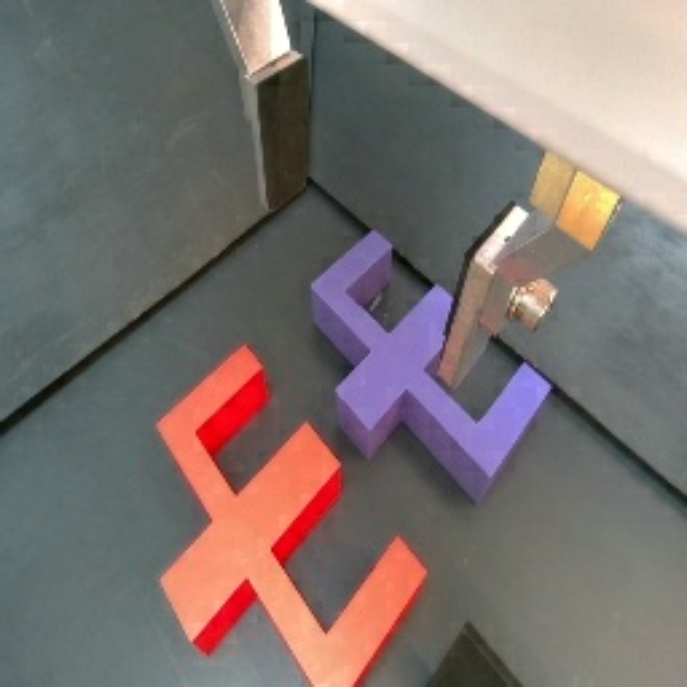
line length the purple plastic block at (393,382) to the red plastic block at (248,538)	11 cm.
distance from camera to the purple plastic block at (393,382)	27 cm.
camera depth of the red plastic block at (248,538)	22 cm.
